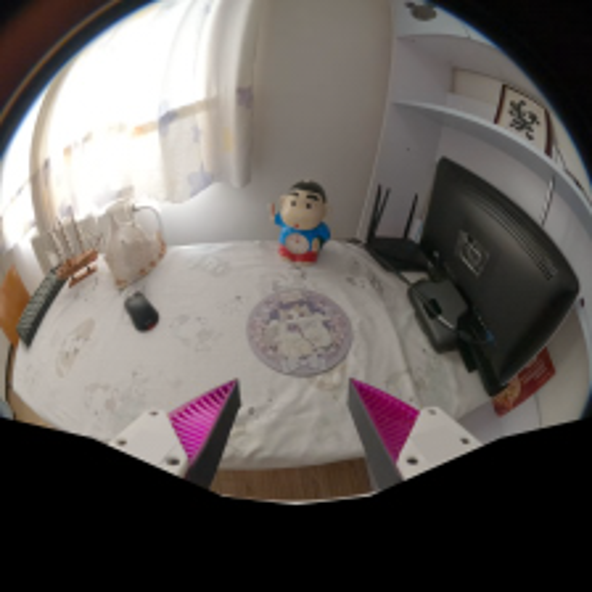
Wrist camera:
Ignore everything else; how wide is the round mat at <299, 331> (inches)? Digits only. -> 8.8
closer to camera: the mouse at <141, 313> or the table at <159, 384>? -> table
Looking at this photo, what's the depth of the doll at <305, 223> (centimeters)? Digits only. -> 53.2
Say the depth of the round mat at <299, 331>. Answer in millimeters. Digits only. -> 486
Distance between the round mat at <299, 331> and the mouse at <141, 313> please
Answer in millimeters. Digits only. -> 365
